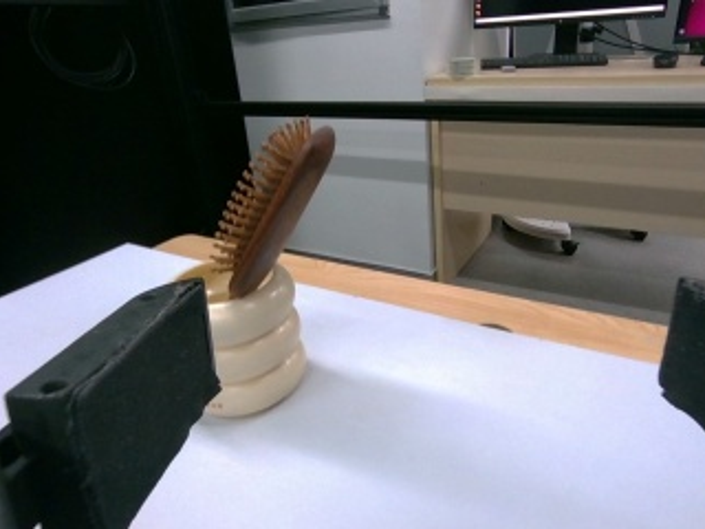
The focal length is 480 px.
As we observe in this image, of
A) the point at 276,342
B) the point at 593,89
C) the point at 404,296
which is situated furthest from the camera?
the point at 593,89

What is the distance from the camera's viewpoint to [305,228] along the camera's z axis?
189.5 centimetres

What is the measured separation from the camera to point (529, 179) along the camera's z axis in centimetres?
139.6

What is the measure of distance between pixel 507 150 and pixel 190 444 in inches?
50.22

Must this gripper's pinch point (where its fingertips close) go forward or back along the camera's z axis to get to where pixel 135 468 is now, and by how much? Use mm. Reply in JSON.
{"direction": "back", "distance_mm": 38}

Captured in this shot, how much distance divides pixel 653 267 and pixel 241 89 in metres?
1.664

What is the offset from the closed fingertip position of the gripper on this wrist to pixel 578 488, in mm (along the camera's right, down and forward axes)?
(122, 130, 172)

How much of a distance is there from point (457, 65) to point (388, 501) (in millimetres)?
1312

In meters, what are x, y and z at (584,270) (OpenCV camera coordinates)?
(0.888, 0.021, 1.750)

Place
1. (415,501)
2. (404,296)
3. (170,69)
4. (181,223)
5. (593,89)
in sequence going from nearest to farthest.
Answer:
(415,501), (404,296), (593,89), (170,69), (181,223)

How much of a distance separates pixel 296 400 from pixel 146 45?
1490 millimetres

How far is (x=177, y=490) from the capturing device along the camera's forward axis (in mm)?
322

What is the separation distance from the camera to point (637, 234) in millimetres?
1937

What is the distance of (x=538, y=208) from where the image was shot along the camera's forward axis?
1.422m

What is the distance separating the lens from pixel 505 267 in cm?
182.7

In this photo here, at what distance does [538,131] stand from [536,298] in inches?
23.18

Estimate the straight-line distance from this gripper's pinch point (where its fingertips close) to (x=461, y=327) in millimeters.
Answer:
355

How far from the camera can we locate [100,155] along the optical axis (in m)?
1.490

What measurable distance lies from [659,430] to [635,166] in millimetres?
1128

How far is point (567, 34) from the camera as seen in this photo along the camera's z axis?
1.565 m

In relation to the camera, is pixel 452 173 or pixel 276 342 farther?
pixel 452 173

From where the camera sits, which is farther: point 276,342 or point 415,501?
point 276,342

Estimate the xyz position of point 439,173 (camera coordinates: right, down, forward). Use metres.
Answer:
(0.287, -0.297, 1.539)

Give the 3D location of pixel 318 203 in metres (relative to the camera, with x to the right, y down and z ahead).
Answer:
(-0.122, -0.227, 1.810)

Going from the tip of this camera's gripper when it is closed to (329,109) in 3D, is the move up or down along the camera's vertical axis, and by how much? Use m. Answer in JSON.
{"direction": "up", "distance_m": 0.420}

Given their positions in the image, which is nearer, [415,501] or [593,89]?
[415,501]

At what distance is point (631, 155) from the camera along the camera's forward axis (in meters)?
1.217
